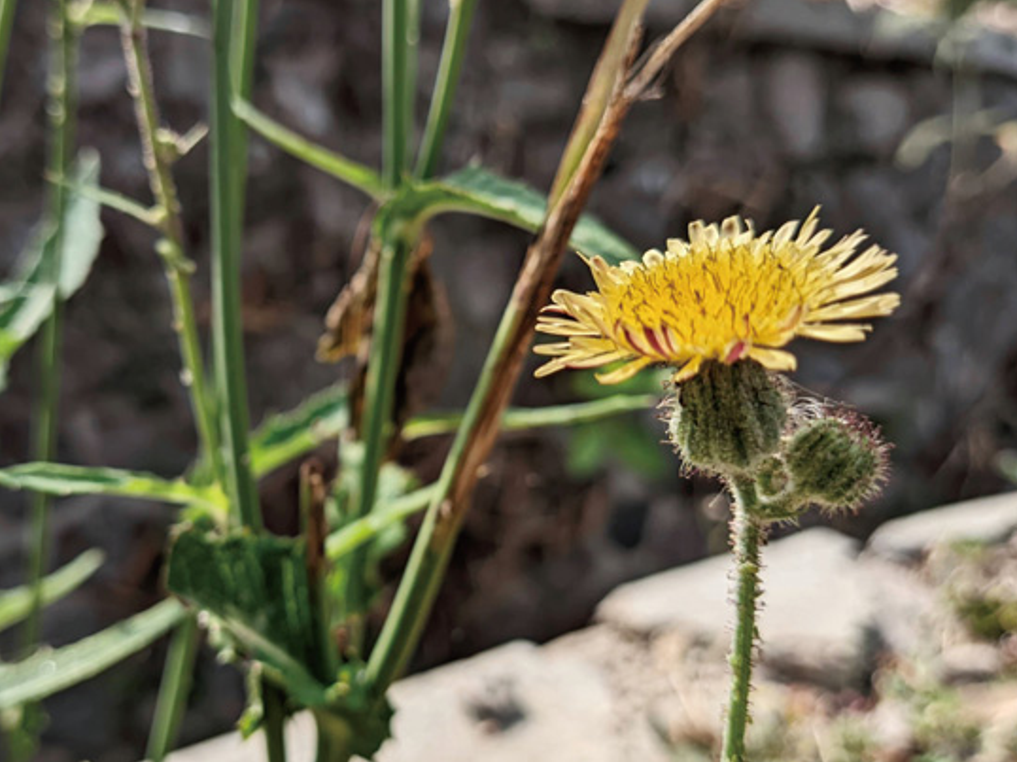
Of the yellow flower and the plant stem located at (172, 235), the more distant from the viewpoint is the plant stem.
